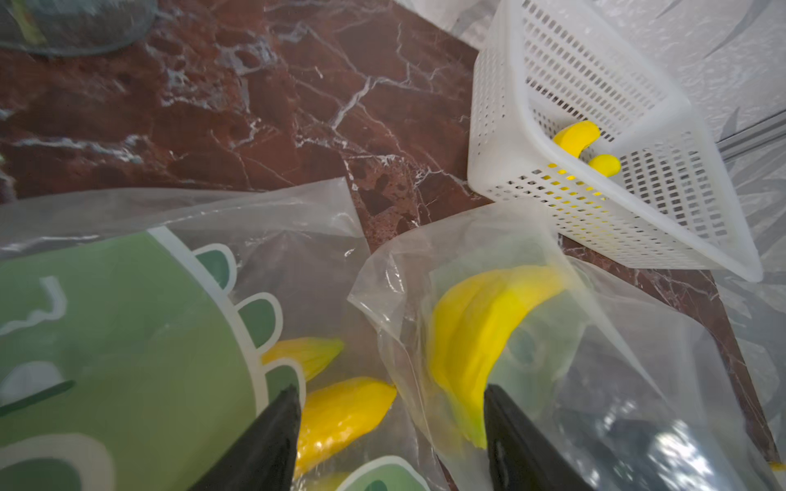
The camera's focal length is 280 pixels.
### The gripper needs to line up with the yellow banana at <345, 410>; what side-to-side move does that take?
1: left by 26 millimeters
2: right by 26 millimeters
1

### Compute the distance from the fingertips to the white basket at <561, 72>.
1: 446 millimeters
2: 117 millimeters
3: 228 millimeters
1

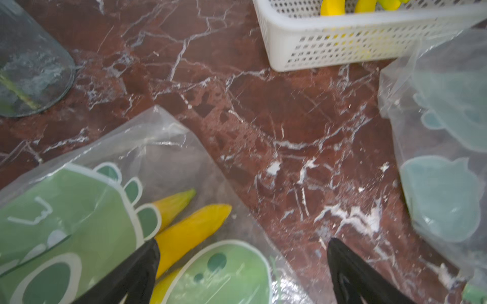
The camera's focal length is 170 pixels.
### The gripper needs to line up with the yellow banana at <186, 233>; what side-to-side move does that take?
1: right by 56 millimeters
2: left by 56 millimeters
2

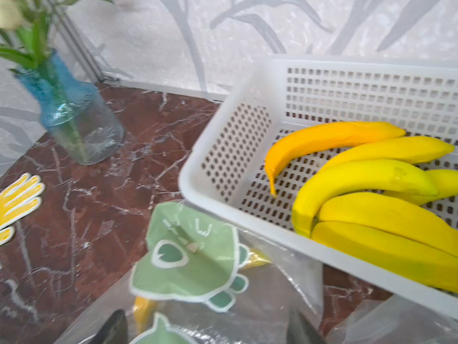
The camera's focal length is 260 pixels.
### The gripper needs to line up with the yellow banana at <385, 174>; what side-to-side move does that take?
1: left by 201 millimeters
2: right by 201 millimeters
2

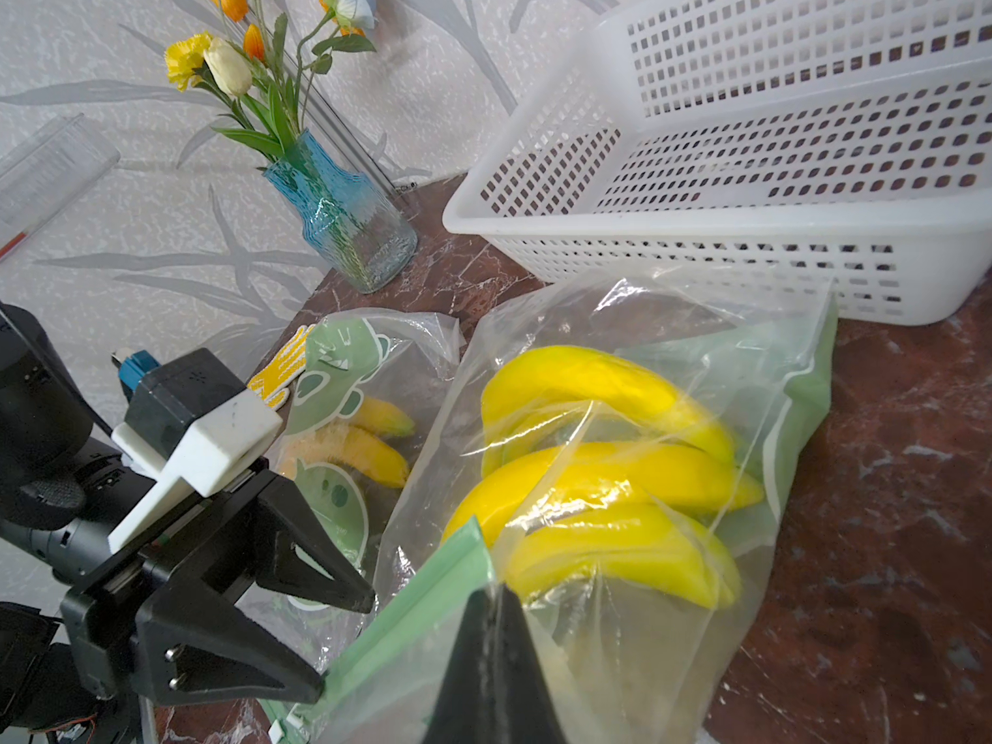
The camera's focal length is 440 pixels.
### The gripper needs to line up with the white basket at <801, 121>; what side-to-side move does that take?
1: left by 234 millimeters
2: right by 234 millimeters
2

